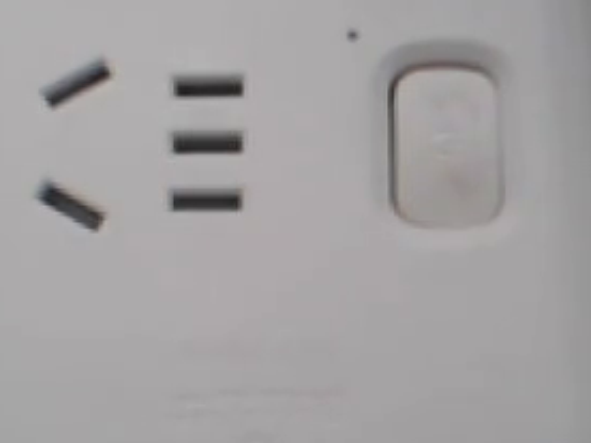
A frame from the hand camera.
the power strip near <262, 416> camera range (mm): 104
sensor-to-surface at <422, 292> distance (mm): 106
spatial distance the surface at <193, 212> to the power strip near <262, 416> (mm): 22
distance the surface at <380, 298> to the surface at <343, 422> (mm): 13
